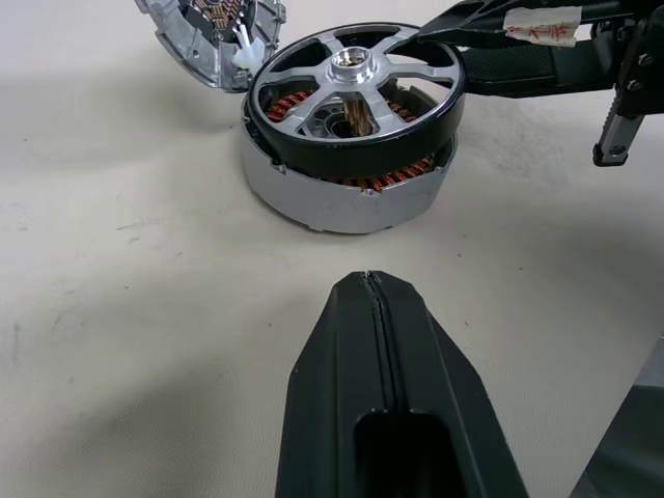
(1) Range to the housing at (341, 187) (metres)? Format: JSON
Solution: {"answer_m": 0.149}
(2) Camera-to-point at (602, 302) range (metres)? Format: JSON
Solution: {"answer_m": 0.159}
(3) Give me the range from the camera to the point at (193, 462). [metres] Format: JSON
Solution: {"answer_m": 0.110}
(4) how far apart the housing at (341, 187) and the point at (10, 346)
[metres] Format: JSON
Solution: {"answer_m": 0.118}
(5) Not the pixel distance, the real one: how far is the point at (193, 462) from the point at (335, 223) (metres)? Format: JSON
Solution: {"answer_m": 0.094}
